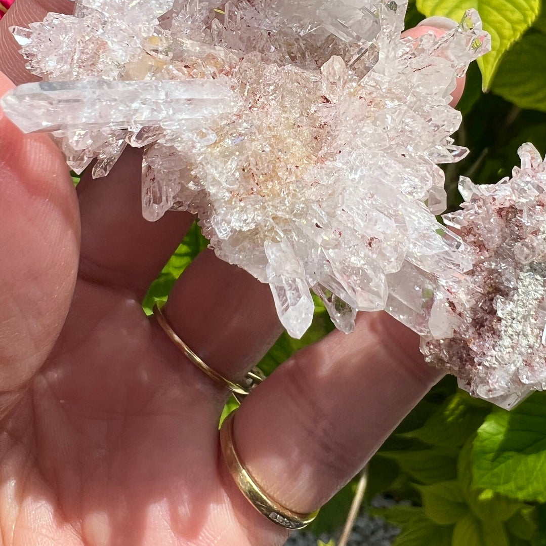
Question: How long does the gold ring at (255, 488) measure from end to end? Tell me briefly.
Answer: I'd put the gold ring at (255, 488) at 2.0 centimeters.

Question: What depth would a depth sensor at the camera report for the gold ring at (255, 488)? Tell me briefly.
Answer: Maybe 20.6 centimeters.

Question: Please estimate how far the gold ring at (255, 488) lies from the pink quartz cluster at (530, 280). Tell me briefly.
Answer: Straight line: 5.9 centimeters.

